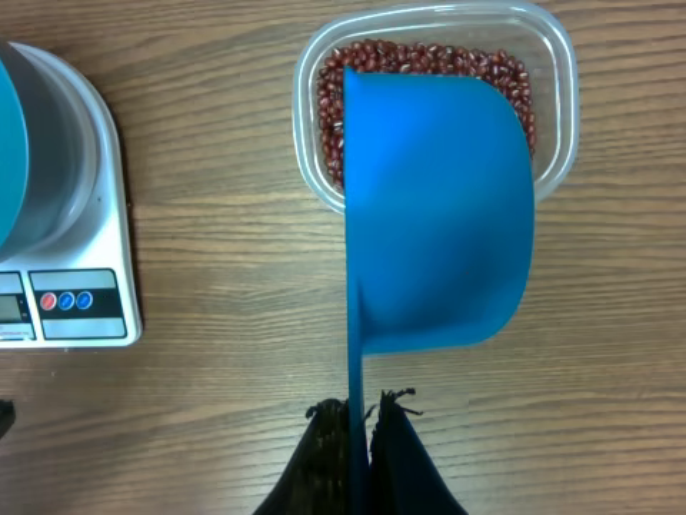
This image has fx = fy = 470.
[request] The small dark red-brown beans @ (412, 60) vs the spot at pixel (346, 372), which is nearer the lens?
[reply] the small dark red-brown beans @ (412, 60)
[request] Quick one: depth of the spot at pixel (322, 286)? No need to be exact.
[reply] 35 centimetres
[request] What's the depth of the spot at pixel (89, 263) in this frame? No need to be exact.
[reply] 35 centimetres
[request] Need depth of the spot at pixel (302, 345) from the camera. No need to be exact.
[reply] 36 centimetres
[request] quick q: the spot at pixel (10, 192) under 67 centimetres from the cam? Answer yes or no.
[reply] yes
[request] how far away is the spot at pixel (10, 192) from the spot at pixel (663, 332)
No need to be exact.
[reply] 48 centimetres
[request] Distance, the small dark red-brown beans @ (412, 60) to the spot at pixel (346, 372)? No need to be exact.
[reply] 23 centimetres
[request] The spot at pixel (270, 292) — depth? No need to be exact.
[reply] 36 centimetres
